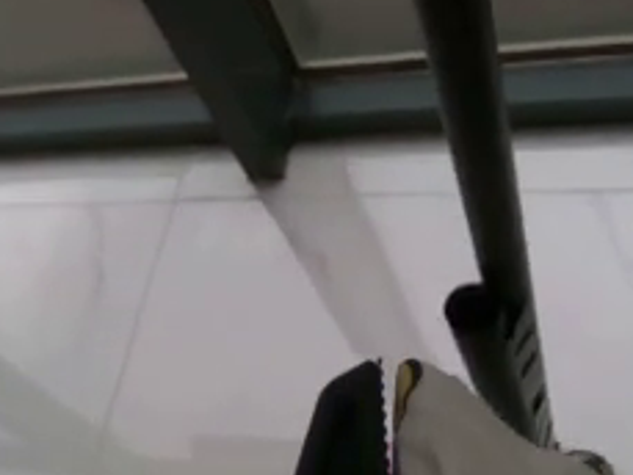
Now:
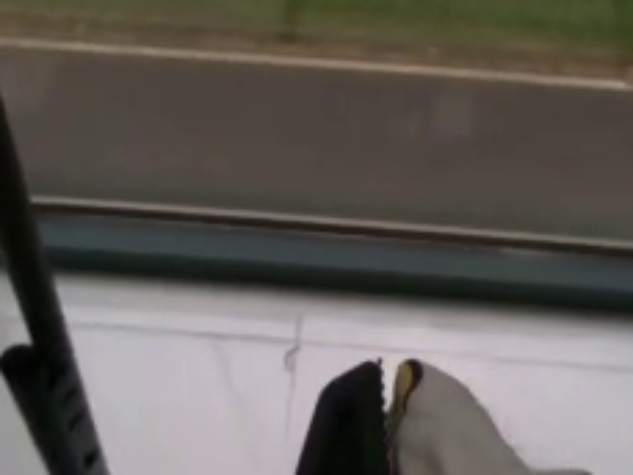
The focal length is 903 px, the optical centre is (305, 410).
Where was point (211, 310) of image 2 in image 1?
[590, 162]
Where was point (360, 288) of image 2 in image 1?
out of view
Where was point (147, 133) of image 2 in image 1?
out of view
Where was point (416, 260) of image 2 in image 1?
out of view
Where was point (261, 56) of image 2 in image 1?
out of view
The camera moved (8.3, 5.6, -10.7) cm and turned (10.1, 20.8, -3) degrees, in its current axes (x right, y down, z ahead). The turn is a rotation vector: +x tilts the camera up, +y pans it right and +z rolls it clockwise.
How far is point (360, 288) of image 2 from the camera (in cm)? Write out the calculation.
Same point in image 1: out of view, so can't triangulate
Depth ≈ 149.6 cm
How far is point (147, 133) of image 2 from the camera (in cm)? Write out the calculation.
Same point in image 1: out of view, so can't triangulate
Depth ≈ 138.2 cm
